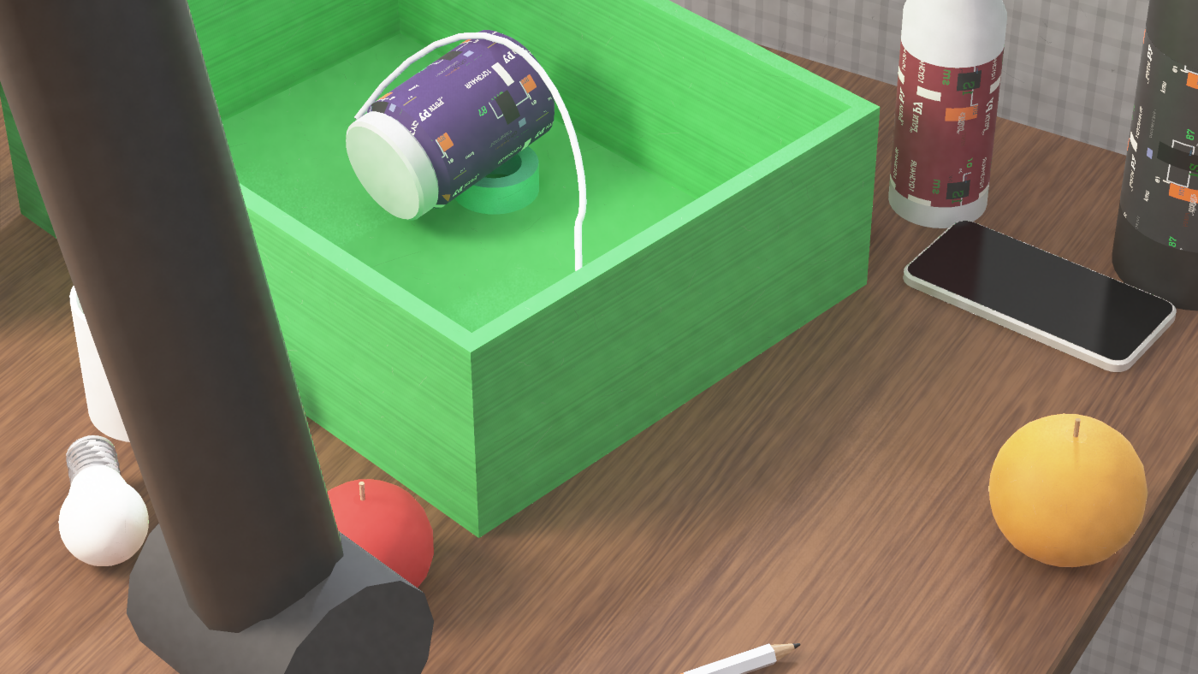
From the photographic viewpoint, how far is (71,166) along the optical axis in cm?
86.3

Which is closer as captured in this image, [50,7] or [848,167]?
[50,7]

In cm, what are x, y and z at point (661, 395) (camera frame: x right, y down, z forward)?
(3.3, 3.1, 135.5)

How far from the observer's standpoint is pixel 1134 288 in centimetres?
144.0

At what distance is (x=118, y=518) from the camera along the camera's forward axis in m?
1.253

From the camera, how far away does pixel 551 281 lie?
1456 millimetres

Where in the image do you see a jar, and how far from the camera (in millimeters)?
(449, 127), 1444 millimeters

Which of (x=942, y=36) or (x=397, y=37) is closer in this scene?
(x=942, y=36)

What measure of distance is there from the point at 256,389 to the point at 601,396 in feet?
1.258

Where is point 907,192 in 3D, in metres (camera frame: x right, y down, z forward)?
(0.180, -0.084, 1.496)

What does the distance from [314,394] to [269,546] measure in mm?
352

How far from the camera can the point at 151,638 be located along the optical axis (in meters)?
1.079

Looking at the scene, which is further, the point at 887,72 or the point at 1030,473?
the point at 887,72

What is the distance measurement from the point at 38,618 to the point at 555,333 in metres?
0.288

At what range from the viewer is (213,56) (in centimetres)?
155.7

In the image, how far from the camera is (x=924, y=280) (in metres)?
1.447

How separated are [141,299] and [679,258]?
0.454m

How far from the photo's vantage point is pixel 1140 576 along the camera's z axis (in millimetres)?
2143
